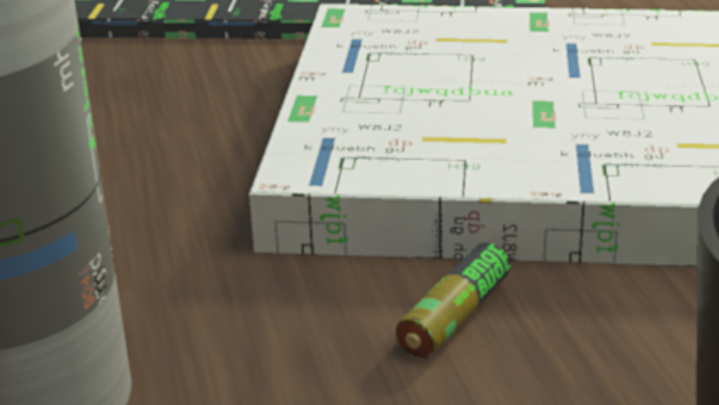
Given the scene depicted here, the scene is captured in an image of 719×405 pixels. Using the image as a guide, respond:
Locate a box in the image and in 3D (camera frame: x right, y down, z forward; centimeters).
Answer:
(562,126), at (7.6, -2.8, 45.2)

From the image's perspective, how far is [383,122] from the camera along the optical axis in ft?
1.506

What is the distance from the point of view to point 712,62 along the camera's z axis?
0.498m

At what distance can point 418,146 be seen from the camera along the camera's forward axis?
0.442m

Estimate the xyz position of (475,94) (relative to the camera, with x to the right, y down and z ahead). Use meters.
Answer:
(0.046, -0.042, 0.478)

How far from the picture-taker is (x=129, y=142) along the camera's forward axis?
50.5 cm

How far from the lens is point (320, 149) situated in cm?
44.2

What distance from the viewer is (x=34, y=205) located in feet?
1.006

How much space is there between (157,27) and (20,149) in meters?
0.307

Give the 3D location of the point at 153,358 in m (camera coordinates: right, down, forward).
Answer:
(-0.063, 0.048, 0.381)

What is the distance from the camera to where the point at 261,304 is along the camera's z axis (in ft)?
1.324

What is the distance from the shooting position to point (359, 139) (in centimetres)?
44.8

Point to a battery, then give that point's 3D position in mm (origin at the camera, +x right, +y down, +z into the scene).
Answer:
(452, 300), at (29, 30, 379)
